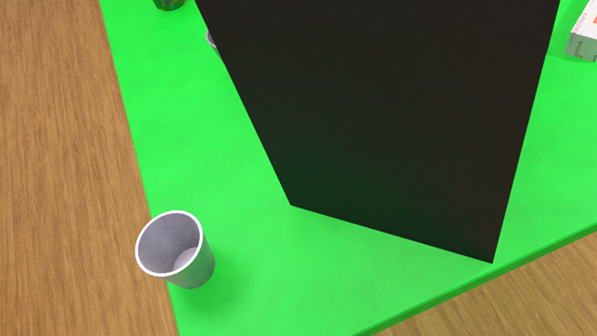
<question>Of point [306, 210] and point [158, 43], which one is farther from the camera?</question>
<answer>point [158, 43]</answer>
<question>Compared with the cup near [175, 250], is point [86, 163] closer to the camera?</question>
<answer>no</answer>
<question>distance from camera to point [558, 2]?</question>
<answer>11.0 in</answer>
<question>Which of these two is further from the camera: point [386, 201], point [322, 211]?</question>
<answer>point [322, 211]</answer>
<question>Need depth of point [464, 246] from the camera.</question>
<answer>22.7 in</answer>
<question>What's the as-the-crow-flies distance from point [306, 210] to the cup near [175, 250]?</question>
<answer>6.9 in</answer>
